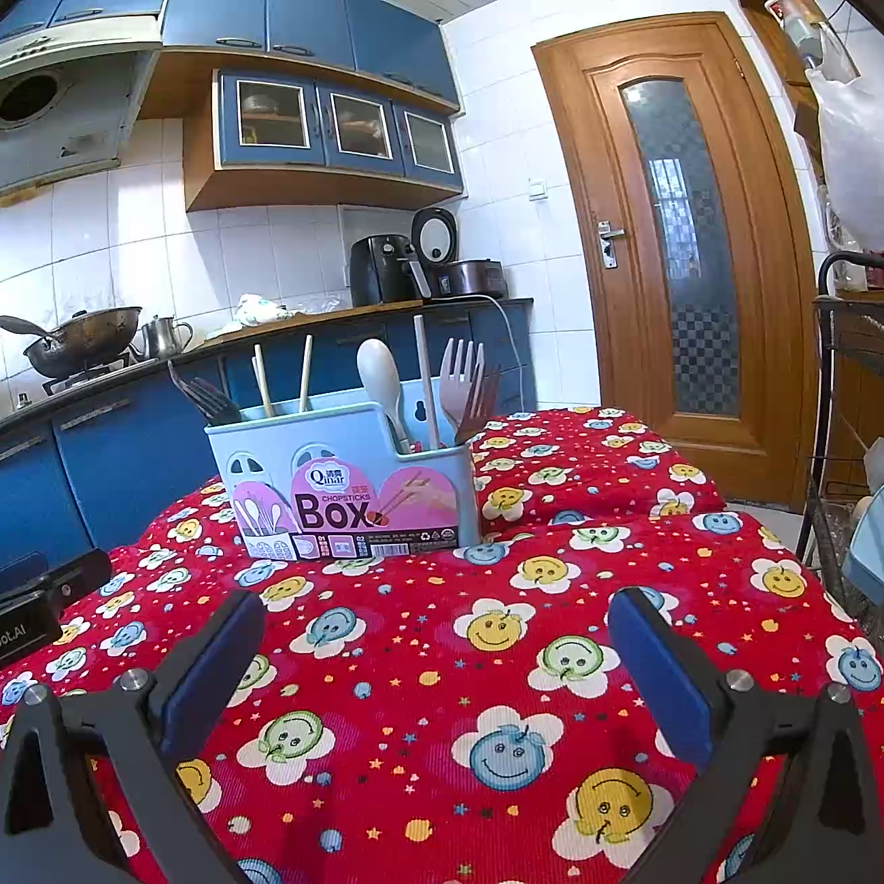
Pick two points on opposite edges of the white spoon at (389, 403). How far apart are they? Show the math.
True size ≈ 8.0 cm
Edges: (366, 340), (403, 441)
Apparent size = √((403 − 366)² + (441 − 340)²) = 108 px
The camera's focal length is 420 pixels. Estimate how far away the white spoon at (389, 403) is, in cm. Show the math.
Distance = focal length × true size ÷ apparent size = 420 × 8.0 ÷ 108 = 31.1 cm
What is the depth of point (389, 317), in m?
1.07
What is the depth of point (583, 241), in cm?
130.3
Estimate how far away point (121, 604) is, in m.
0.25
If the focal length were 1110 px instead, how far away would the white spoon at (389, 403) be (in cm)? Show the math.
Distance = focal length × true size ÷ apparent size = 1110 × 8.0 ÷ 108 = 82.2 cm
